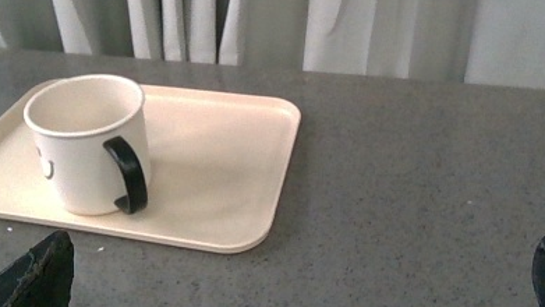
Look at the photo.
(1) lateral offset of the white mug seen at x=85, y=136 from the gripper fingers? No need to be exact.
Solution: left: 14 centimeters
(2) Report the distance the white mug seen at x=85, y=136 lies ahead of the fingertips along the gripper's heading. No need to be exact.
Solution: 28 centimeters
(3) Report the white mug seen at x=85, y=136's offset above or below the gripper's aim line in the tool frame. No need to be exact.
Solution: down: 14 centimeters
